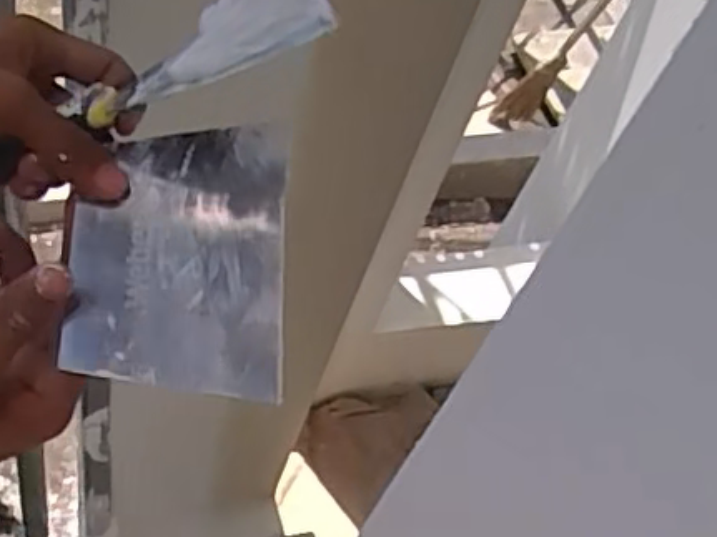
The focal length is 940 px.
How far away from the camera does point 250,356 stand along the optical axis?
0.362 meters

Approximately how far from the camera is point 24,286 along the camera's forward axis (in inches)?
13.86

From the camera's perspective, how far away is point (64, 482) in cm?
220.7

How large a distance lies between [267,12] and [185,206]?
86mm

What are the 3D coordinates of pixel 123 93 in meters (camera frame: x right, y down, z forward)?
(-0.101, -0.075, 0.393)

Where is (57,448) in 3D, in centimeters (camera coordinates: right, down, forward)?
(-73.7, 44.4, 222.3)

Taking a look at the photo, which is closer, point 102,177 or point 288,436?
point 102,177

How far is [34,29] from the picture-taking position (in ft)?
1.285

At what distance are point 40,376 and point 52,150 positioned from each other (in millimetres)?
93

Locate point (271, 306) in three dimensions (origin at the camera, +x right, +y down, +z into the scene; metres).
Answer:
(-0.035, 0.015, 0.371)

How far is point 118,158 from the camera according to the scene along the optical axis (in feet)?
1.295

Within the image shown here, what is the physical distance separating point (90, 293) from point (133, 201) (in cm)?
4.4

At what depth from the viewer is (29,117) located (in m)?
0.367

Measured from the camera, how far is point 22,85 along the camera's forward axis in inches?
14.43

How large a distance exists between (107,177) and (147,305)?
5.6cm

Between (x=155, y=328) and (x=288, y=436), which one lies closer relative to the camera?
(x=155, y=328)

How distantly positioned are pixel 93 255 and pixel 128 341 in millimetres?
43

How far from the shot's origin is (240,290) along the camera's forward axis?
0.374 meters

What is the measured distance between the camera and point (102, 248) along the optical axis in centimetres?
38.3

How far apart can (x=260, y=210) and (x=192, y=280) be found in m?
0.042
